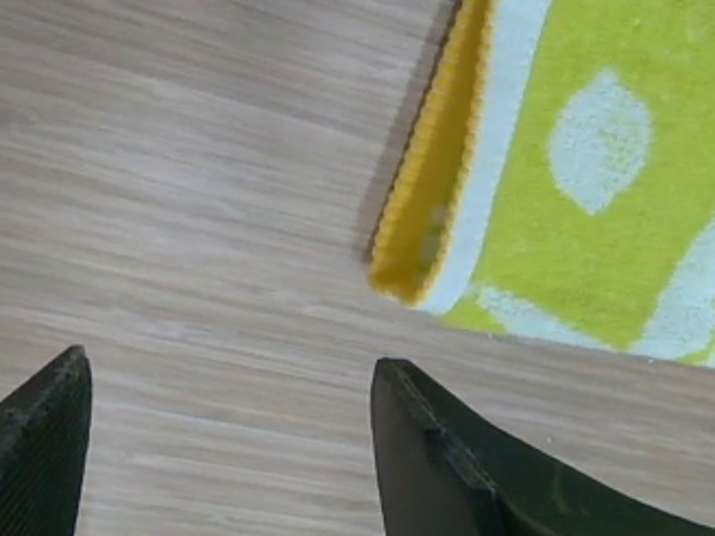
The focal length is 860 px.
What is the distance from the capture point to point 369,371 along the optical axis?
27.2 centimetres

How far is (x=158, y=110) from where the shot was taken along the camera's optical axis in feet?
0.700

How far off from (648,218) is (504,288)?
4.5 cm

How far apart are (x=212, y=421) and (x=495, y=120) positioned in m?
0.126

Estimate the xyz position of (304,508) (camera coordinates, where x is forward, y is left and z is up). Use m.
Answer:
(0.296, 0.019, -0.083)

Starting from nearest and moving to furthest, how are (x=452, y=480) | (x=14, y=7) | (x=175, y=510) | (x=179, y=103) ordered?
(x=452, y=480) → (x=14, y=7) → (x=179, y=103) → (x=175, y=510)

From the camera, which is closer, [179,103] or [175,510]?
[179,103]

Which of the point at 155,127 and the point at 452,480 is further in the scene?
the point at 155,127

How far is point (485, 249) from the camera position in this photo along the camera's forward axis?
0.829ft

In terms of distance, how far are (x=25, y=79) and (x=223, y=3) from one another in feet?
0.171

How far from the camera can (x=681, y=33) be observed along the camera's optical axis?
0.230m

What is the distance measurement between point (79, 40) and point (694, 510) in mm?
280

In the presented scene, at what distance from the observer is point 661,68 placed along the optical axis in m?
0.234

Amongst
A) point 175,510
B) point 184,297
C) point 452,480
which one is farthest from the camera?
point 175,510

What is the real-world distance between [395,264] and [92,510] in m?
0.131

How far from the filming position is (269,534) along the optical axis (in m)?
0.299

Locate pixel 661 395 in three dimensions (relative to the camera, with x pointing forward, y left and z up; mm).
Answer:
(304, -102, -43)

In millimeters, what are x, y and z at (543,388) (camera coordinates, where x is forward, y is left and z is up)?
(291, -60, -40)

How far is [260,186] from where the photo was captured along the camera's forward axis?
0.756 feet

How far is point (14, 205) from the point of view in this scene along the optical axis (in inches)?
8.56

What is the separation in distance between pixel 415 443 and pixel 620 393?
20.6cm

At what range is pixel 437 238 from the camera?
0.248 metres

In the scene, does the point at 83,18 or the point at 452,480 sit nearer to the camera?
the point at 452,480
